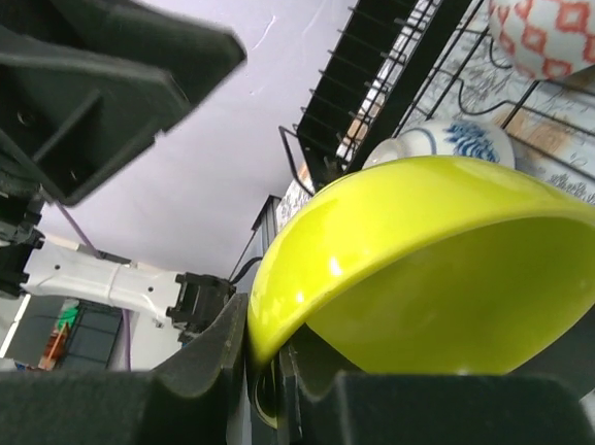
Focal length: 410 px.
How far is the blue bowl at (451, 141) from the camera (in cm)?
25.2
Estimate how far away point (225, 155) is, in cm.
75.6
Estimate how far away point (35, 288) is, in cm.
49.9
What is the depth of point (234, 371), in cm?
7.7
